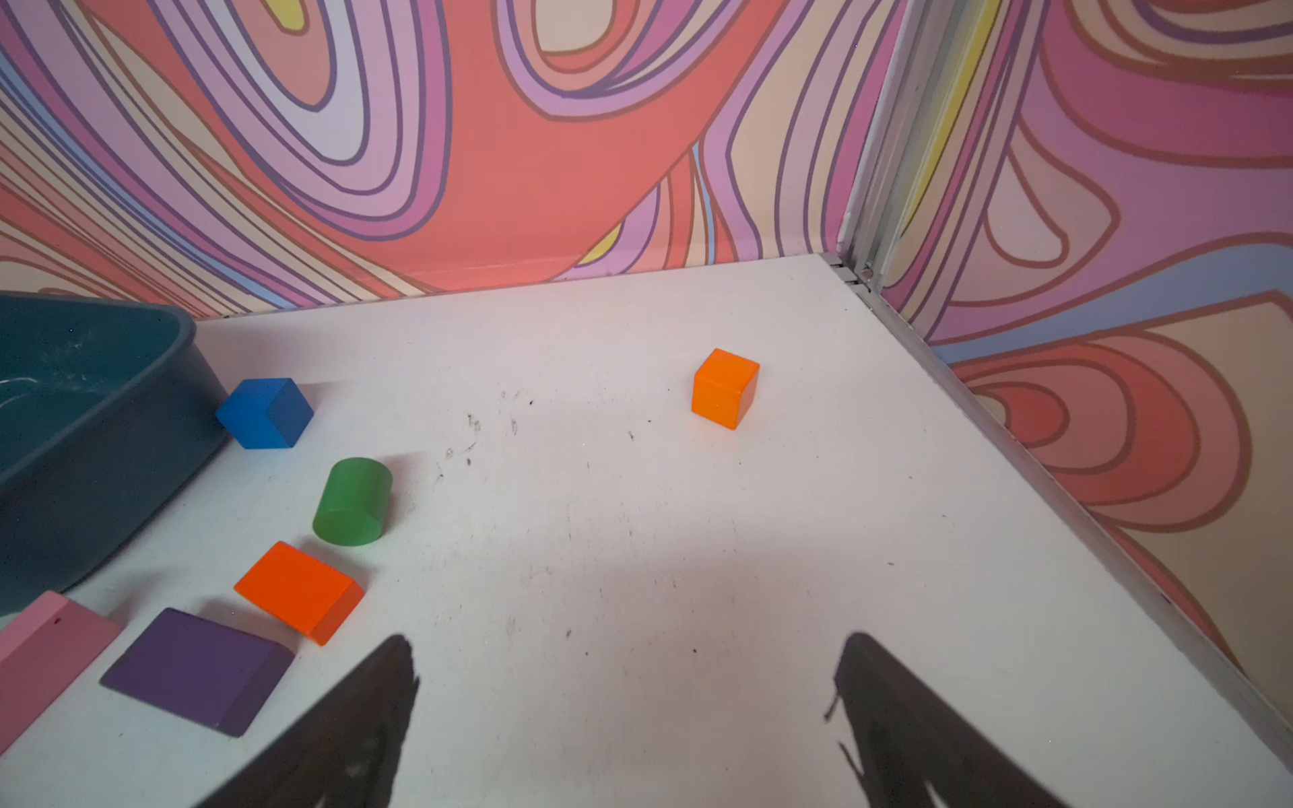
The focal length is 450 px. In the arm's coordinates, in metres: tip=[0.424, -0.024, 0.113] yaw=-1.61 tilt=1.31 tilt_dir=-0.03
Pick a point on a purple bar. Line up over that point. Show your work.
Purple bar: pixel (199, 668)
Going straight down, the gripper lands at: (631, 785)
Offset right in the picture ≈ -0.176 m
Offset up in the picture ≈ 0.033 m
Picture right, in the arm's axes = (cos(yaw), sin(yaw)) = (cos(-1.61), sin(-1.61)) = (-0.039, -0.999)
Picture up, in the arm's axes = (-sin(yaw), cos(yaw)) = (0.999, -0.039)
Move = offset right × picture right + offset up × picture up = -0.176 × (-0.039, -0.999) + 0.033 × (0.999, -0.039) = (0.040, 0.175) m
New position = tip + move = (0.424, -0.024) + (0.040, 0.175) = (0.464, 0.151) m
Distance to move = √(0.040² + 0.175²) = 0.180 m
Lined up to begin with (within 0.02 m)? 0.180 ≥ 0.02, so no
